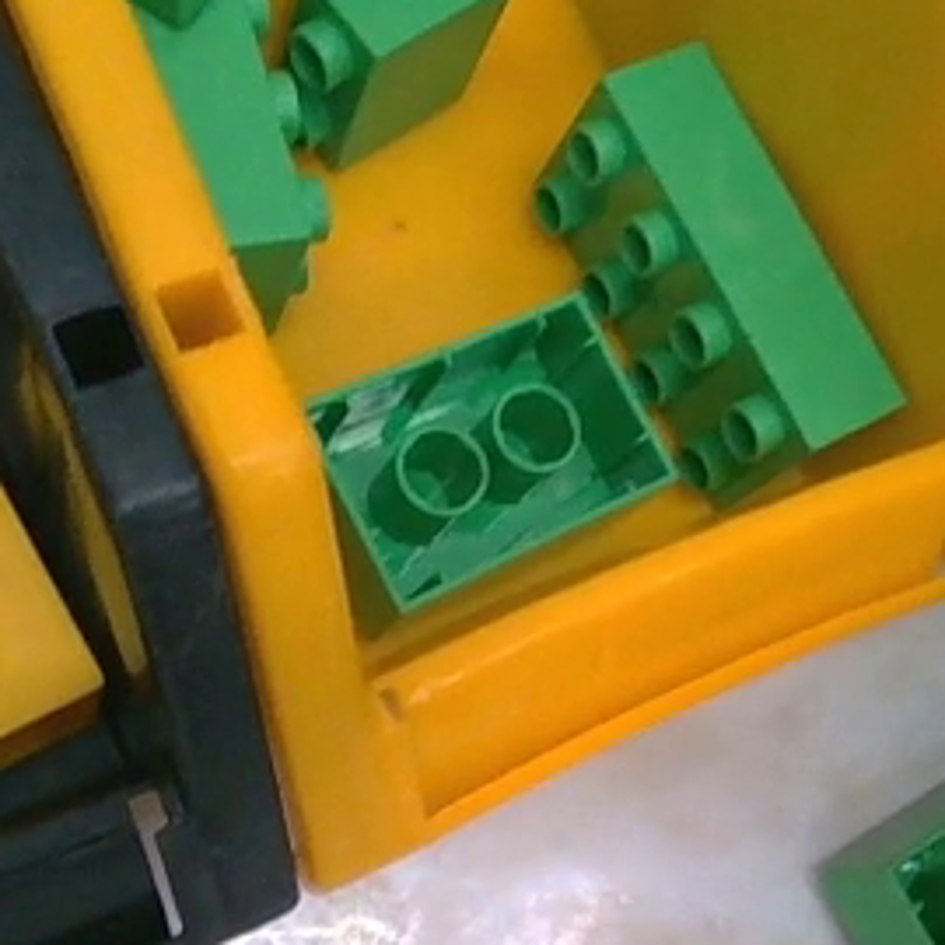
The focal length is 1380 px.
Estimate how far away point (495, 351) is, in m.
0.200
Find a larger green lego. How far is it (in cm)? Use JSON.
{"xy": [236, 110], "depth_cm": 18.2}
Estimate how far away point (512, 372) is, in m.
0.209
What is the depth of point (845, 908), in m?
0.219
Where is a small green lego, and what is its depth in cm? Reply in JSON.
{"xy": [484, 449], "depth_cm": 19.7}
